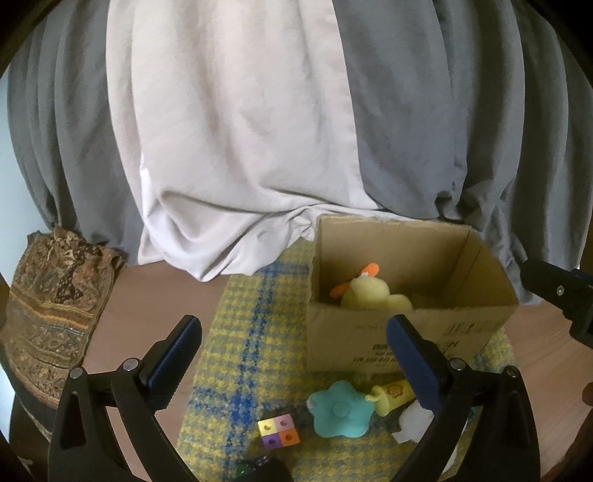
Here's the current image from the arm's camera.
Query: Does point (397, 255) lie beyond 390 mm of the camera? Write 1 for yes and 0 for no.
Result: 0
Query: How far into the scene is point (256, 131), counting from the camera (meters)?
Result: 0.33
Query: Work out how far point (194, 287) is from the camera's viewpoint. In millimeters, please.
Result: 417
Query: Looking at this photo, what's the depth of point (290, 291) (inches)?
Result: 16
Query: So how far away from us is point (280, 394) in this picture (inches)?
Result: 10
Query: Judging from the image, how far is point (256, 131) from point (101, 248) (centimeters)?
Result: 52
